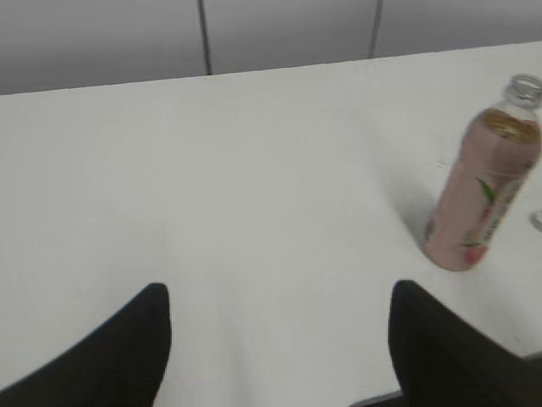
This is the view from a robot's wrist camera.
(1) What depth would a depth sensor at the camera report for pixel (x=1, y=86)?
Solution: Depth: 65.6 cm.
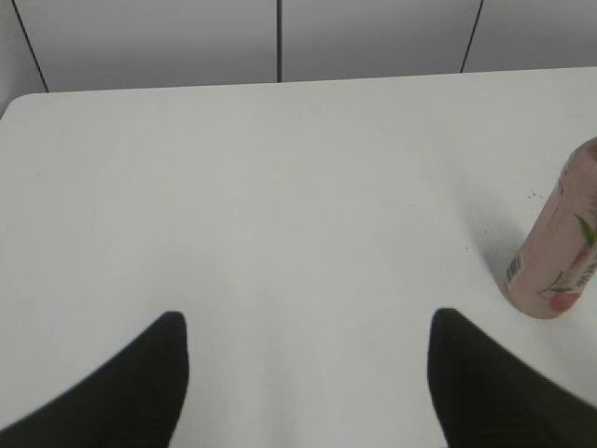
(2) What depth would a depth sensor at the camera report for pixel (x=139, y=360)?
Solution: Depth: 9.2 cm.
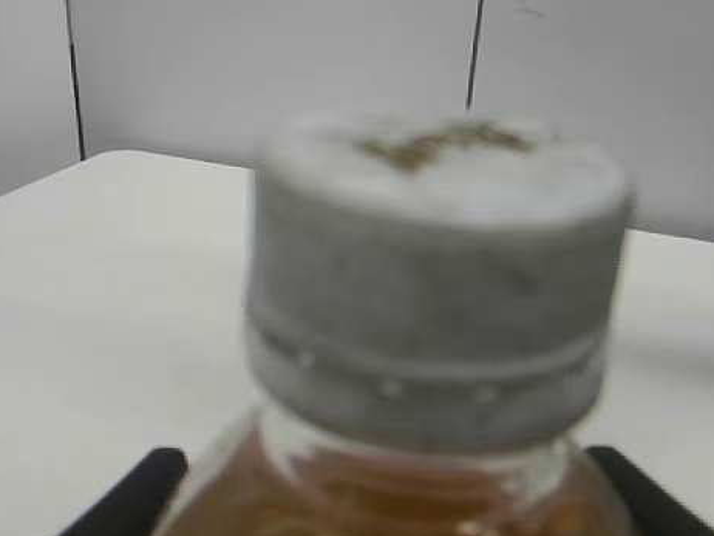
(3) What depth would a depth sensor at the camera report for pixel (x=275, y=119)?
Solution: Depth: 54.6 cm.
